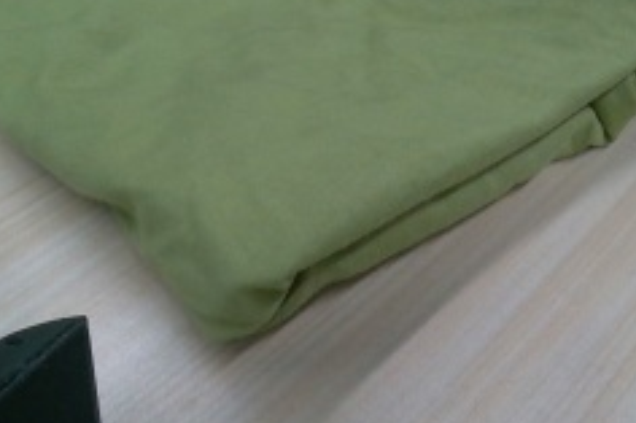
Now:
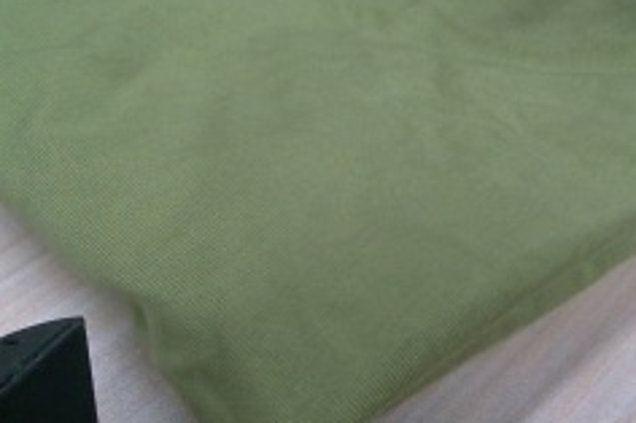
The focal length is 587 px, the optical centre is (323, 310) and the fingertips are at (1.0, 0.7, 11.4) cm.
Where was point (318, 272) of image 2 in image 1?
[267, 168]
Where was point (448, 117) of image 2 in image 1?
[375, 66]
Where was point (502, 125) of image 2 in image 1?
[417, 70]
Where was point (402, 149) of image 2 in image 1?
[336, 88]
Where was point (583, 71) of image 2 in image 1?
[485, 29]
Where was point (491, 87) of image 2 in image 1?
[411, 44]
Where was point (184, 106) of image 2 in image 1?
[163, 66]
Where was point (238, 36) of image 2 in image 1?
[206, 15]
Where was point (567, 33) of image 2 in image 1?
[474, 3]
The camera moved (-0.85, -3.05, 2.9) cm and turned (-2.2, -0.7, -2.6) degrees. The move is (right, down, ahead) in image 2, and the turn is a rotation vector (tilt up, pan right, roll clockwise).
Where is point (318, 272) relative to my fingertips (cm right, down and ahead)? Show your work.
Match in image 1: (267, 168)
Lens distortion: small
Without the rotation = (267, 168) rotated by (2.2, 0.7, 2.6) degrees = (281, 142)
Parallax in y = 142 - 272 = -130 px
Pixels from centre = 142 - 310 = -168 px
Depth = (focal length * move down - pixels from centre * move ahead) / parallax = (587 * (-3.05) - (-168) * 2.9) / (-130) = (-1790.35 - (-487.2)) / (-130) = -1303.15 / (-130) = 10.0 cm
Right of the camera = (x - centre x) * depth / focal length = (318 - 323) * 10.0 / 587 = -0.1 cm
Down from the camera = (y - centre y) * depth / focal length = (272 - 310) * 10.0 / 587 = -0.6 cm
Offset = (right, down, depth) - fingertips = (-0.1, -0.6, 10.0) - (1.0, 0.7, 11.4) = (-1.1, -1.3, -1.4) cm
Between the fingers? maybe
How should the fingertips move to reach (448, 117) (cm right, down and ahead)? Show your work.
Match in image 1: (375, 66)
Lens distortion: small
Without the rotation = (375, 66) rotated by (2.2, 0.7, 2.6) degrees = (395, 42)
Parallax in y = 42 - 117 = -75 px
Pixels from centre = 42 - 310 = -268 px
Depth = (focal length * move down - pixels from centre * move ahead) / parallax = (587 * (-3.05) - (-268) * 2.9) / (-75) = (-1790.35 - (-777.2)) / (-75) = -1013.15 / (-75) = 13.5 cm
Right of the camera = (x - centre x) * depth / focal length = (448 - 323) * 13.5 / 587 = 2.9 cm
Down from the camera = (y - centre y) * depth / focal length = (117 - 310) * 13.5 / 587 = -4.4 cm
Offset = (right, down, depth) - fingertips = (2.9, -4.4, 13.5) - (1.0, 0.7, 11.4) = (1.9, -5.1, 2.1) cm
Between the fingers? no
